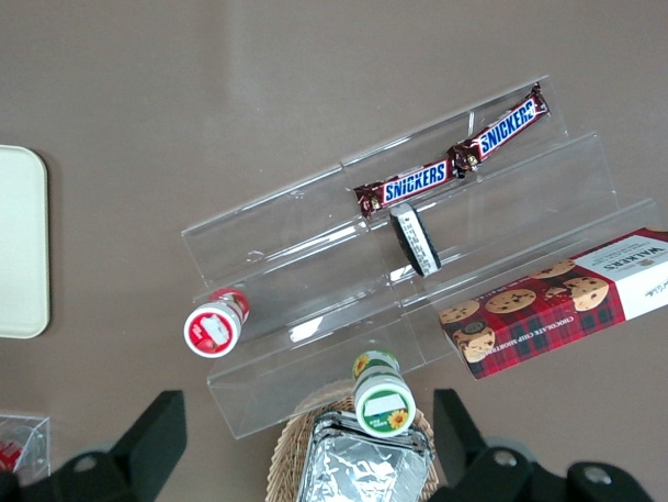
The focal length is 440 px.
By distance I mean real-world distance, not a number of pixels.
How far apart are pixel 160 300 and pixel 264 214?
181 millimetres

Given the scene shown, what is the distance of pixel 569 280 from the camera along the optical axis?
0.384m

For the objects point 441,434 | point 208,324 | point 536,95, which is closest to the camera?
point 441,434

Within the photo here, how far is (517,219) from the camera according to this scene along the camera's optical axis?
1.865ft

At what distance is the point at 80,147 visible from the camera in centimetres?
55.4

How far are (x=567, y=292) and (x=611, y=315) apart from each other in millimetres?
39

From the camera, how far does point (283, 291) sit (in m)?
0.582

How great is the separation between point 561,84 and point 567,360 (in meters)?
0.368

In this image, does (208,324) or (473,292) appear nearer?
(208,324)

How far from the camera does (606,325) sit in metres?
0.365

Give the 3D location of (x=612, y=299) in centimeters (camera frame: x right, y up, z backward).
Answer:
(22.8, -3.9, -35.5)

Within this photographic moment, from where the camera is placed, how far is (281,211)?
0.563 metres

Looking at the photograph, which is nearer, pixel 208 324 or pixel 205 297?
pixel 208 324

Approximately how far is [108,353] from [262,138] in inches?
13.93

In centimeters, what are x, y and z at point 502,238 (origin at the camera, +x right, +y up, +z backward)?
(22.3, 1.6, -57.1)

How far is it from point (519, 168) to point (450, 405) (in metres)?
0.500

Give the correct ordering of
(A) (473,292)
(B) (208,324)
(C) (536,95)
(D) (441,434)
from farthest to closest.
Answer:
(A) (473,292) → (C) (536,95) → (B) (208,324) → (D) (441,434)

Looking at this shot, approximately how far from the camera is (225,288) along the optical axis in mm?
508

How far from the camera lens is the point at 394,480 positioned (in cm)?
53.2

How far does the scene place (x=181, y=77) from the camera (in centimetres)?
54.3

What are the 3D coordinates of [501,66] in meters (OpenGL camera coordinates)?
(0.211, 0.232, -0.542)

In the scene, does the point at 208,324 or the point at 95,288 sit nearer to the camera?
the point at 208,324

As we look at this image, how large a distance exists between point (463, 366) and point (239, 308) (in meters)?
0.328
